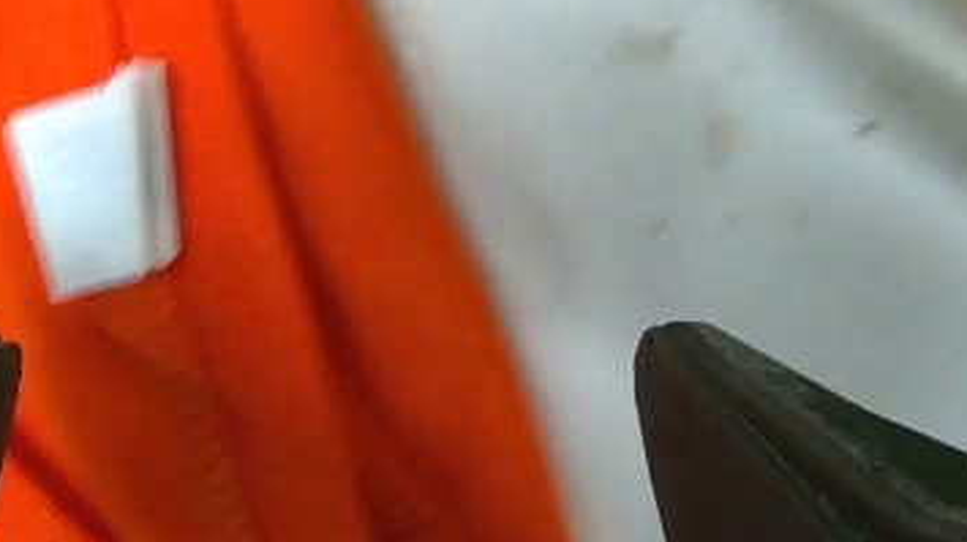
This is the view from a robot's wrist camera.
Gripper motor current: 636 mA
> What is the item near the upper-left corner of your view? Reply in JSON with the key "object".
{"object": "small white rectangular piece, like a tag or block"}
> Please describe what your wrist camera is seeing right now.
Bright orange fabric with folds covers the left side, with a small white rectangular piece on it. To the right is a whitish surface with a few faint marks and specks. Dark gripper fingertips show at the lower right and at the left edge.
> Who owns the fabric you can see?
I can't tell from the photo.
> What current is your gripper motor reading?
636 mA
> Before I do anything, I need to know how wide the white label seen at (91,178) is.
0.023 m wide.
